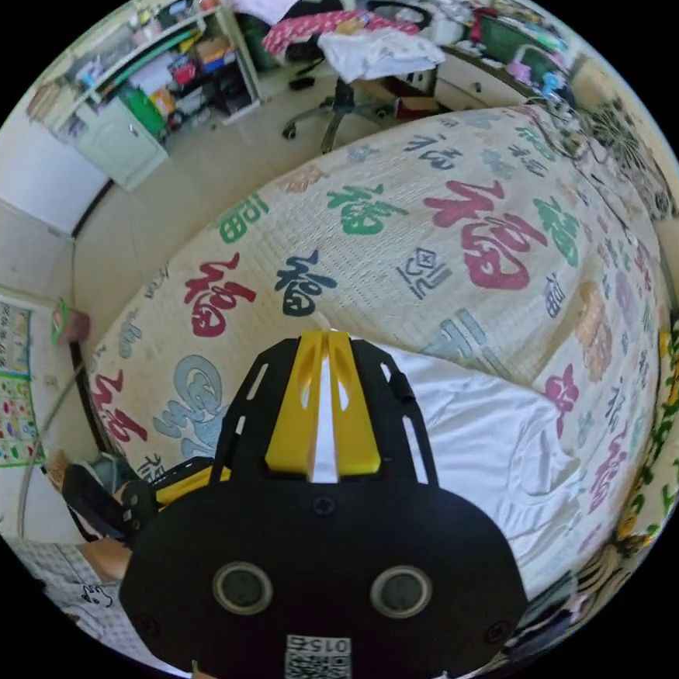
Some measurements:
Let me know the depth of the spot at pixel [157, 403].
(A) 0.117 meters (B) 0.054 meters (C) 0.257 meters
(C)
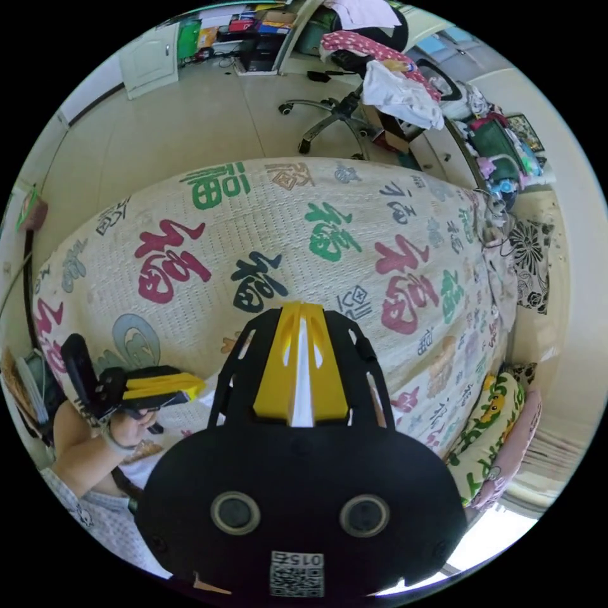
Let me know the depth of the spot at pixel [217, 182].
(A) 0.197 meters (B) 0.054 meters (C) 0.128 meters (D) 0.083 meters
(A)
